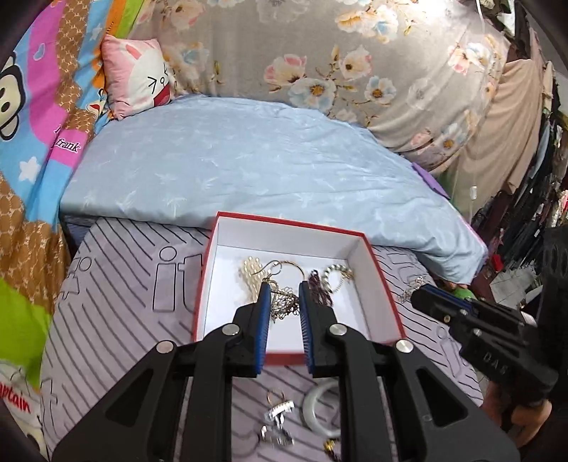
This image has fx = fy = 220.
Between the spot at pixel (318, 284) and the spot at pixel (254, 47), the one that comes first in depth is the spot at pixel (318, 284).
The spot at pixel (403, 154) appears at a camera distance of 1.051 m.
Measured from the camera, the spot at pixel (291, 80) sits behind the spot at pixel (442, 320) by 0.715 m.
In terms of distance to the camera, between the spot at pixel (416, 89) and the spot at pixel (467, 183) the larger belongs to the spot at pixel (467, 183).
